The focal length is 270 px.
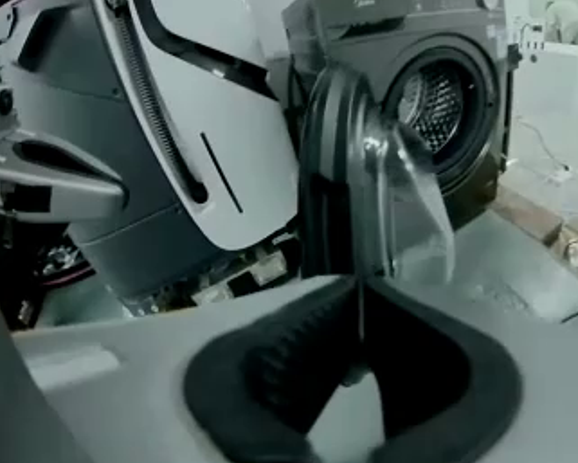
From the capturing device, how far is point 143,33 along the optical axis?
18.55 inches

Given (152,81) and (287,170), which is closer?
(152,81)

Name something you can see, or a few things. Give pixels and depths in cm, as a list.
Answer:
- washing machine [415, 71]: 51.9 cm

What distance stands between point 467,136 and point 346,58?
0.49m

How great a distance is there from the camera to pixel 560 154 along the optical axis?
4.198 feet

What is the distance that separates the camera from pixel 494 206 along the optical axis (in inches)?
35.65

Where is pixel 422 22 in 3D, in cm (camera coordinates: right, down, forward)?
(28.9, -46.8, 44.1)

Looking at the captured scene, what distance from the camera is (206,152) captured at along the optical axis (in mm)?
654

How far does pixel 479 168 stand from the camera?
2.483 ft

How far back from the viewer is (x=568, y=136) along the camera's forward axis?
1.37 m

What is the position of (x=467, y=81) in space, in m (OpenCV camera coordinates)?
(0.516, -0.420, 0.594)

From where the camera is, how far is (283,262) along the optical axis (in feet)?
3.15

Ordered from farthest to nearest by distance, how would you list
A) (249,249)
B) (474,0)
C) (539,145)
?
(539,145)
(249,249)
(474,0)

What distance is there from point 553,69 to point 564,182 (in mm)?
1761

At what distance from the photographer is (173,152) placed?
62.4 cm

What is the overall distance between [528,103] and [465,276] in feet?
9.03

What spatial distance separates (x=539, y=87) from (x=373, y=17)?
302.5 cm

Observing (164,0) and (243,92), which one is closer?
(164,0)
